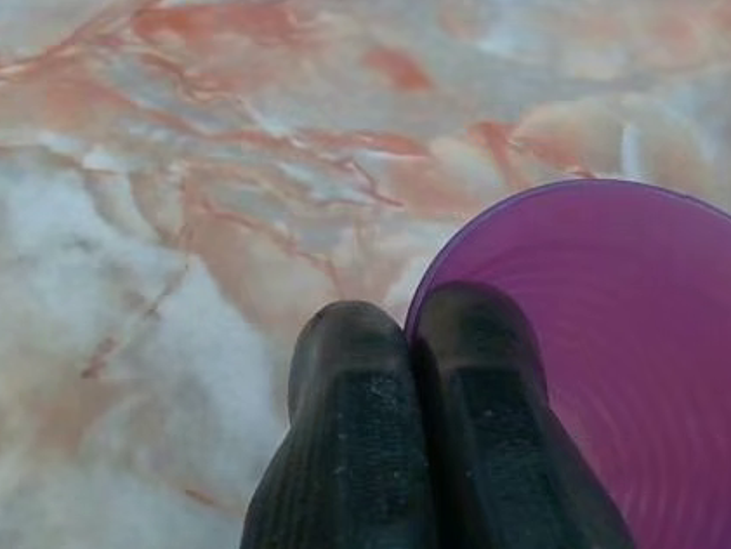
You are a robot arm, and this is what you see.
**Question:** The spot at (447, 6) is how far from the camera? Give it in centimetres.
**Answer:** 29.9 cm.

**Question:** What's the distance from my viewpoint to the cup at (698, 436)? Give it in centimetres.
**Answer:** 13.0 cm.

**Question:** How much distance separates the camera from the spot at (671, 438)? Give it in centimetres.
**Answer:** 13.4 cm.

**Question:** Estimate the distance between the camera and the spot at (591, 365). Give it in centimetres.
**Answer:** 14.1 cm.

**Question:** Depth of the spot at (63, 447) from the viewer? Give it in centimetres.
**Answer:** 17.1 cm.

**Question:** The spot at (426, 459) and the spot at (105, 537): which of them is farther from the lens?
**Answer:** The spot at (105, 537).

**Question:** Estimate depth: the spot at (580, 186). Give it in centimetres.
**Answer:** 12.1 cm.

